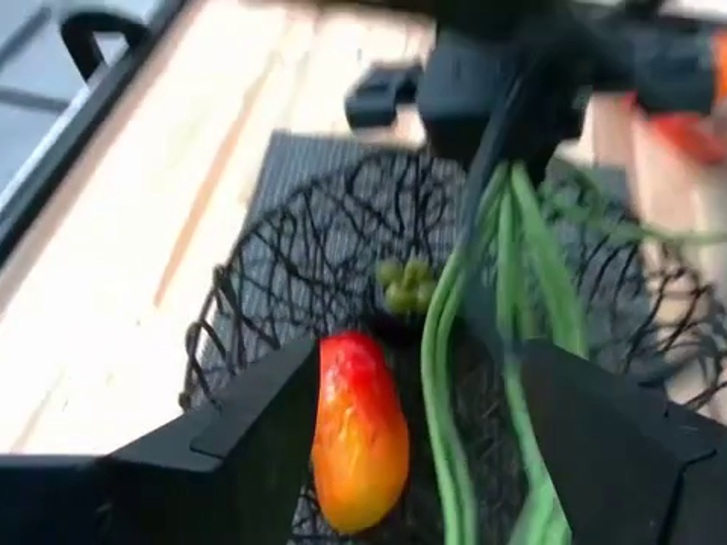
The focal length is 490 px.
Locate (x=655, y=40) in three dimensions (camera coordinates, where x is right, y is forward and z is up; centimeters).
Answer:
(12.3, 20.0, 9.8)

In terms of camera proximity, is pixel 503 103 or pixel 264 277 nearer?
pixel 503 103

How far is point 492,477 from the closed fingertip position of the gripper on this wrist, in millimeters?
255

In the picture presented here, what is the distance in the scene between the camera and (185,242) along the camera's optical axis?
16.91 inches

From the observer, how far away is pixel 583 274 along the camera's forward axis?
1.331ft

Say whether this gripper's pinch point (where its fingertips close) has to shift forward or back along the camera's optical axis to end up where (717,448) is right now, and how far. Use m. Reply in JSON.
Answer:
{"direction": "back", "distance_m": 0.051}

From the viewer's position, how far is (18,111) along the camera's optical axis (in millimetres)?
1739

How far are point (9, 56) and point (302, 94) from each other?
1.957m

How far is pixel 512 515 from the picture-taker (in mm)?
311

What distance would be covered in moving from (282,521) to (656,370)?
0.371 m

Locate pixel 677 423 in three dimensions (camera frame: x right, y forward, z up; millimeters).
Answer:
(43, 65, -21)

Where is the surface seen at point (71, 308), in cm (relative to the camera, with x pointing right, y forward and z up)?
(-22.9, 39.5, -2.8)

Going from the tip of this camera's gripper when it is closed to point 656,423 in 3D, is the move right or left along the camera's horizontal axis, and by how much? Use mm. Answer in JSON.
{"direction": "right", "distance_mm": 25}

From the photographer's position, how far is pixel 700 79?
0.602 feet

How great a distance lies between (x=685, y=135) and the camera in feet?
1.605

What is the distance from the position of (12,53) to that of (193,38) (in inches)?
71.76

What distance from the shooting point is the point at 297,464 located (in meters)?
0.088

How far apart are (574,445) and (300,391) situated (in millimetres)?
48

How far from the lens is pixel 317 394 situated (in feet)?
0.331

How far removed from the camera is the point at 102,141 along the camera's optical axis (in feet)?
1.617

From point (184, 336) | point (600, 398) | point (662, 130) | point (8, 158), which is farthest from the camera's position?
point (8, 158)

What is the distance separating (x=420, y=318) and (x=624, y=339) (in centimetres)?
17.5

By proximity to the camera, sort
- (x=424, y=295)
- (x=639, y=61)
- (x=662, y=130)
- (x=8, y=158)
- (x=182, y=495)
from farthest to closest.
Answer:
(x=8, y=158), (x=662, y=130), (x=424, y=295), (x=639, y=61), (x=182, y=495)

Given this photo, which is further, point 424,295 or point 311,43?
point 311,43

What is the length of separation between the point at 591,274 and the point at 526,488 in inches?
7.37

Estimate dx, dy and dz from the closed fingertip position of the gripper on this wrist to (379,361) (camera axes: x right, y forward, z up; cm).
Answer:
(-0.5, 20.4, -3.7)

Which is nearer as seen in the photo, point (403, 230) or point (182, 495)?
point (182, 495)
